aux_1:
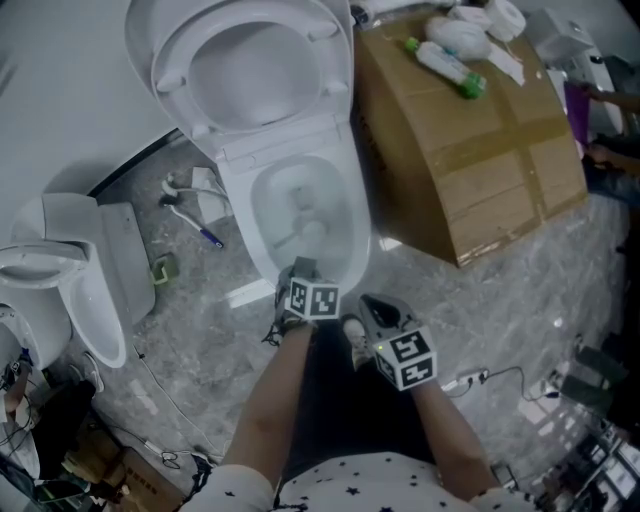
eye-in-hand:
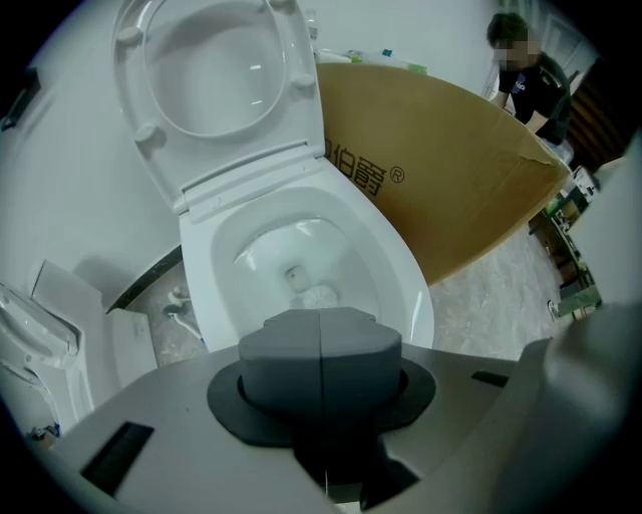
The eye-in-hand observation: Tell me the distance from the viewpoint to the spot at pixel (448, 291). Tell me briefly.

That's 63 centimetres.

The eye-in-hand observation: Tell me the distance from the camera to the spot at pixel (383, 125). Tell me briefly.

The camera is 22 centimetres from the spot at pixel (383, 125).

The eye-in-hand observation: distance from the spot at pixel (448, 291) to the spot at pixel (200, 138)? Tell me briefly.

The distance is about 105 centimetres.

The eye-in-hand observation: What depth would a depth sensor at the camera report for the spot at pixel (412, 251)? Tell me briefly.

Around 35 centimetres.

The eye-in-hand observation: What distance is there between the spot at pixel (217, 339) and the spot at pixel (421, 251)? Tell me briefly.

I get 43 centimetres.

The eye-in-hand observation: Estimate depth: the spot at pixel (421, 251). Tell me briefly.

About 32 centimetres.

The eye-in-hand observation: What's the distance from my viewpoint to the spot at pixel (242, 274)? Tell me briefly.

Roughly 33 centimetres.

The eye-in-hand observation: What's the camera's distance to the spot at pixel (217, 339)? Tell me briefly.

Close to 16 centimetres.

